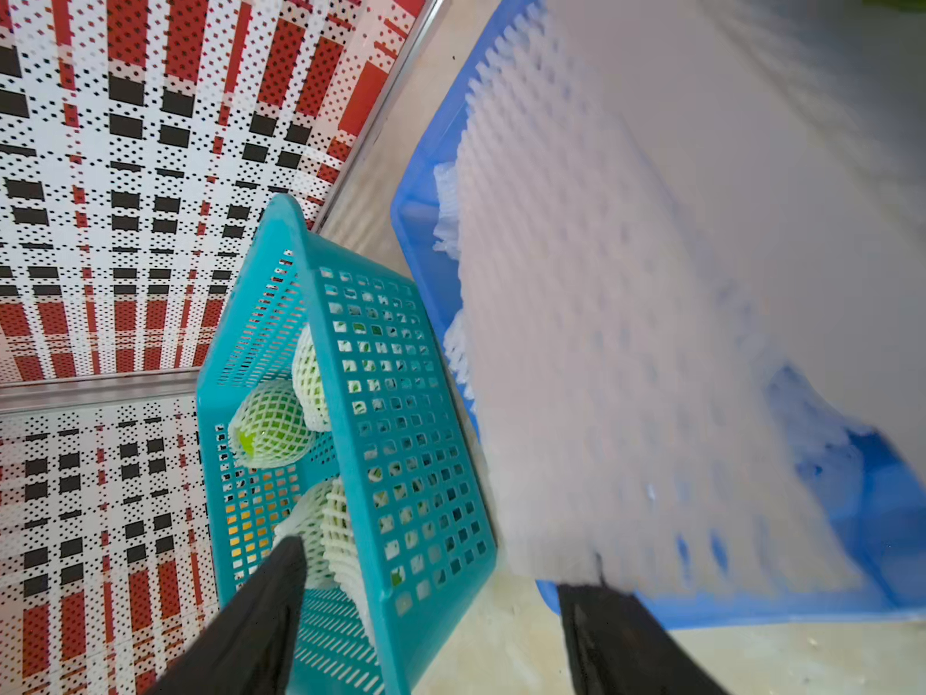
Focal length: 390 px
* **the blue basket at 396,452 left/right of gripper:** left
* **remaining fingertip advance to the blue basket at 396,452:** 0.094 meters
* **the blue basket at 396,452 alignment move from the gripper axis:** 0.014 meters left, 0.050 meters down
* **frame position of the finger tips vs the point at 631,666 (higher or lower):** higher
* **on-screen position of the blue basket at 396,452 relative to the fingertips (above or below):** above
